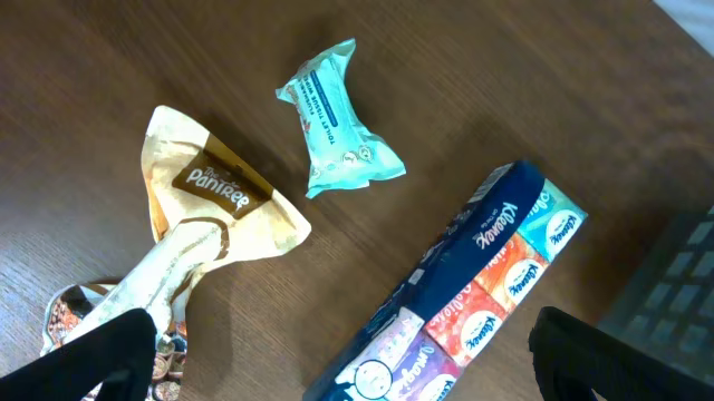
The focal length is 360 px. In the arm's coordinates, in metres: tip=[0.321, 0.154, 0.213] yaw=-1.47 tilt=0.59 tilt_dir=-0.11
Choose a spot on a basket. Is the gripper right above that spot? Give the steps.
Basket: at (669, 301)
Going straight down, the gripper lands at: (321, 269)
Gap right in the image ~ 0.319 m
Gap up in the image ~ -0.028 m
Image right, in the arm's axes = (cos(yaw), sin(yaw)) = (cos(-1.47), sin(-1.47)) = (0.101, -0.995)
Image up, in the arm's axes = (-sin(yaw), cos(yaw)) = (0.995, 0.101)
Move = gap right * image right + gap up * image up = 0.319 * (0.101, -0.995) + (-0.028) * (0.995, 0.101) = (0.004, -0.320) m
Target = tip + move = (0.321, 0.154) + (0.004, -0.320) = (0.325, -0.166) m
Distance to move = sqrt(0.004**2 + (-0.320)**2) = 0.320 m
Lined up (within 0.02 m)? 0.320 >= 0.02, so no
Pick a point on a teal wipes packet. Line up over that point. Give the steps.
Teal wipes packet: at (338, 117)
Going straight down, the gripper lands at: (321, 269)
Gap right in the image ~ 0.009 m
Gap up in the image ~ 0.121 m
Image right, in the arm's axes = (cos(yaw), sin(yaw)) = (cos(-1.47), sin(-1.47)) = (0.101, -0.995)
Image up, in the arm's axes = (-sin(yaw), cos(yaw)) = (0.995, 0.101)
Move = gap right * image right + gap up * image up = 0.009 * (0.101, -0.995) + 0.121 * (0.995, 0.101) = (0.121, 0.003) m
Target = tip + move = (0.321, 0.154) + (0.121, 0.003) = (0.442, 0.157) m
Distance to move = sqrt(0.121**2 + 0.003**2) = 0.121 m
Already lined up (within 0.02 m)? 0.121 >= 0.02, so no
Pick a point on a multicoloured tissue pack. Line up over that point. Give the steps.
Multicoloured tissue pack: at (469, 301)
Going straight down, the gripper lands at: (321, 269)
Gap right in the image ~ 0.111 m
Gap up in the image ~ -0.020 m
Image right, in the arm's axes = (cos(yaw), sin(yaw)) = (cos(-1.47), sin(-1.47)) = (0.101, -0.995)
Image up, in the arm's axes = (-sin(yaw), cos(yaw)) = (0.995, 0.101)
Move = gap right * image right + gap up * image up = 0.111 * (0.101, -0.995) + (-0.020) * (0.995, 0.101) = (-0.009, -0.112) m
Target = tip + move = (0.321, 0.154) + (-0.009, -0.112) = (0.312, 0.042) m
Distance to move = sqrt((-0.009)**2 + (-0.112)**2) = 0.112 m
Already lined up (within 0.02 m)? 0.112 >= 0.02, so no
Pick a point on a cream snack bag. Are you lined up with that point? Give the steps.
Cream snack bag: at (206, 212)
Going straight down, the gripper lands at: (321, 269)
Gap right in the image ~ -0.086 m
Gap up in the image ~ 0.046 m
Image right, in the arm's axes = (cos(yaw), sin(yaw)) = (cos(-1.47), sin(-1.47)) = (0.101, -0.995)
Image up, in the arm's axes = (-sin(yaw), cos(yaw)) = (0.995, 0.101)
Move = gap right * image right + gap up * image up = -0.086 * (0.101, -0.995) + 0.046 * (0.995, 0.101) = (0.037, 0.090) m
Target = tip + move = (0.321, 0.154) + (0.037, 0.090) = (0.358, 0.244) m
Distance to move = sqrt(0.037**2 + 0.090**2) = 0.097 m
Lined up (within 0.02 m)? 0.097 >= 0.02, so no
